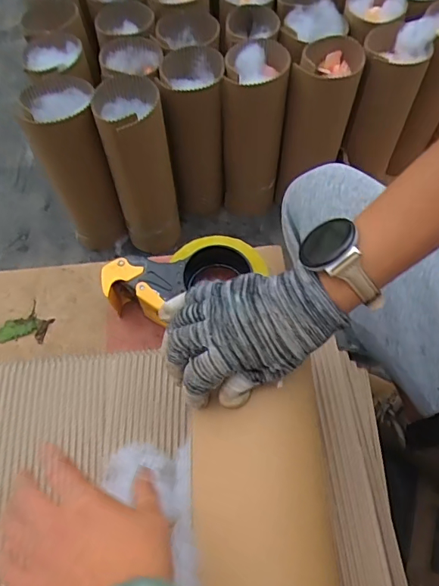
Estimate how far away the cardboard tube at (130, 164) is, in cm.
73.2
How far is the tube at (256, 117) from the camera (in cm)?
78.7
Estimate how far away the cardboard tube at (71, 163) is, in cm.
73.3
